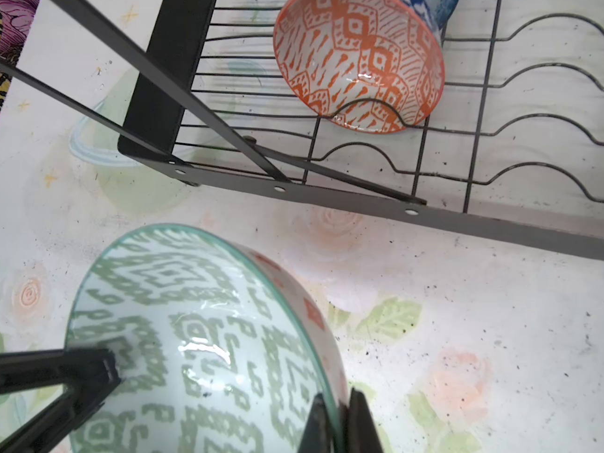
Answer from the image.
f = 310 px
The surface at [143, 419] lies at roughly 0.146 metres from the camera.
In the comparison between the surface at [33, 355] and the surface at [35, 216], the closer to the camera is the surface at [33, 355].
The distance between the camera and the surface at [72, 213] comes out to 0.405 metres.
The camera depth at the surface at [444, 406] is 0.210 metres.
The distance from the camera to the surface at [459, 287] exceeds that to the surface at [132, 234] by 0.099 metres.
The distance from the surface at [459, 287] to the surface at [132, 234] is 0.207 metres.
